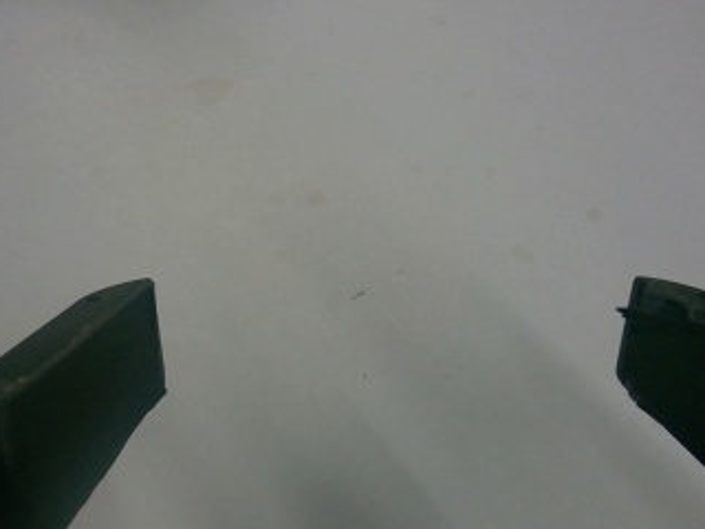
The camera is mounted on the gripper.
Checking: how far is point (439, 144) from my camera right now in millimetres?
It's about 237 millimeters away.
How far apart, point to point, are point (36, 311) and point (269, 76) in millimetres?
Around 163 millimeters, point to point.
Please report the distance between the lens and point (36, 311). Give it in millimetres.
The depth is 171 millimeters.
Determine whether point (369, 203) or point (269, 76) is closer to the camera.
Point (369, 203) is in front.
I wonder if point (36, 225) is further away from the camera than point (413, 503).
Yes
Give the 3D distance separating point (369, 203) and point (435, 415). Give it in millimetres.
Close to 95 millimeters.
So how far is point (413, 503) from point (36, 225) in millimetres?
Estimated: 178 millimeters.
